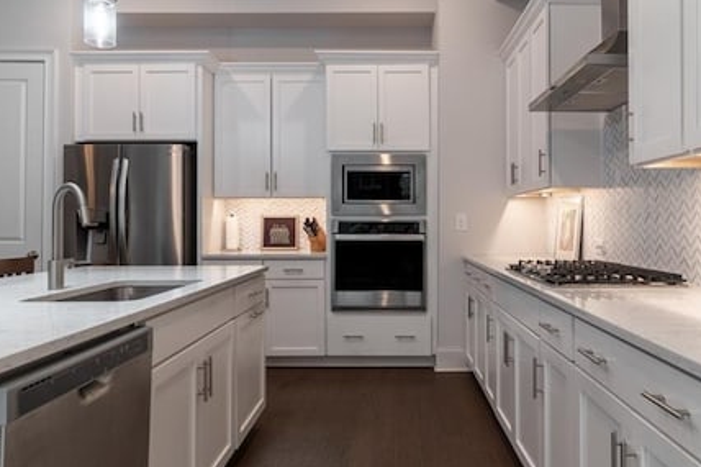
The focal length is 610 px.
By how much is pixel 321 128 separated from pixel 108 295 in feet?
8.64

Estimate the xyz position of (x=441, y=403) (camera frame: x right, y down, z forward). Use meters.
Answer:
(0.56, 1.04, 3.67)

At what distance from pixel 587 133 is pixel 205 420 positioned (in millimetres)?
2473

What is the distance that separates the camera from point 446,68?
4.51 m

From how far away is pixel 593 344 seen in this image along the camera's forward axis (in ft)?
5.23

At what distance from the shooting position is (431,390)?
3971 mm

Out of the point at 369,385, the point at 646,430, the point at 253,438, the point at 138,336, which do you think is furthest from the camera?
the point at 369,385

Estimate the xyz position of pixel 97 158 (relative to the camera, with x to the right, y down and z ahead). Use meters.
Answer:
(-1.83, -0.55, 4.53)

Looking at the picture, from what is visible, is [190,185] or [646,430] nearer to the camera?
[646,430]

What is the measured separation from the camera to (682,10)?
168 centimetres

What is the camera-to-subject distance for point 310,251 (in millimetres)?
5010

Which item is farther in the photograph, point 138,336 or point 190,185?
point 190,185

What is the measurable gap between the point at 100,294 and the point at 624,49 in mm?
2222

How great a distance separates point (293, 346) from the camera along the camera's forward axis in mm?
4596

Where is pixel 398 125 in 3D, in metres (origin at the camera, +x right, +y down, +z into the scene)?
(0.37, -0.81, 4.58)

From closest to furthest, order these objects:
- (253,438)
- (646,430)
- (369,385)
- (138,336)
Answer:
(646,430) < (138,336) < (253,438) < (369,385)

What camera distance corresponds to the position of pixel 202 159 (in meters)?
4.67

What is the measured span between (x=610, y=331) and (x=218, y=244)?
13.0 ft

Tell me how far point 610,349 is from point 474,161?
10.4 feet

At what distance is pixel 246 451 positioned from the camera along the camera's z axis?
2908mm

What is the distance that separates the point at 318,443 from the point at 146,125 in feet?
9.36

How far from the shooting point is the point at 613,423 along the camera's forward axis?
4.73ft
